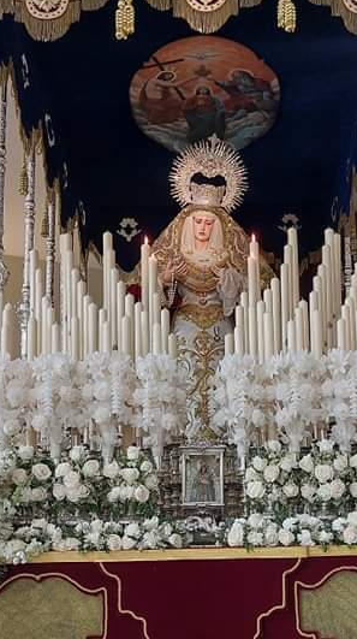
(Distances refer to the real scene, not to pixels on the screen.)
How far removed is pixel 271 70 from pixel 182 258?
53.2 inches

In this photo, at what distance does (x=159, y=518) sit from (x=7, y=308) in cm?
125

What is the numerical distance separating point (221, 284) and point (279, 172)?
1.83m

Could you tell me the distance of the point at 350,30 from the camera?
436 cm

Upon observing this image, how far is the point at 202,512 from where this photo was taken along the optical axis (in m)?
3.60

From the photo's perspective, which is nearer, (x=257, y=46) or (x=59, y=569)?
(x=59, y=569)

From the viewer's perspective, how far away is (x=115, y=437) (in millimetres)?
3584

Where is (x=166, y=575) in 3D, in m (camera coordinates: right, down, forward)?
(-0.05, 0.94, 3.11)

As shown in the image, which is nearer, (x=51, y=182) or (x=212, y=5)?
(x=212, y=5)

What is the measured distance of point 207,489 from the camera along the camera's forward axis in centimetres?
365

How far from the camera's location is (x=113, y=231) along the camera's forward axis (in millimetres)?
7130

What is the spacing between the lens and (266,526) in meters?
3.26

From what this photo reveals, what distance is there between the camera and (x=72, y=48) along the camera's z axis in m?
5.15

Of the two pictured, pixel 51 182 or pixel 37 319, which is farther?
pixel 51 182

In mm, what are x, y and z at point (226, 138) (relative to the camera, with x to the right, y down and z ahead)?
(324, -1198, 5929)

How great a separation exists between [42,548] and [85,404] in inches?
26.5

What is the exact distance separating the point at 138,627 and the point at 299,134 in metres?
3.89

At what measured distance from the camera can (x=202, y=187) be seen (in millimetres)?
5306

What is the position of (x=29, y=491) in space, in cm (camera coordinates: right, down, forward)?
(-58, 67, 335)

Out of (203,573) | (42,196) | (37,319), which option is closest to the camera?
(203,573)

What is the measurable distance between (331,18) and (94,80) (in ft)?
4.89

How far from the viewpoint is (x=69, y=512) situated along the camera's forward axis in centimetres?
339

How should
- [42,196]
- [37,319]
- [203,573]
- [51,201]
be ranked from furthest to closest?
[42,196] → [51,201] → [37,319] → [203,573]
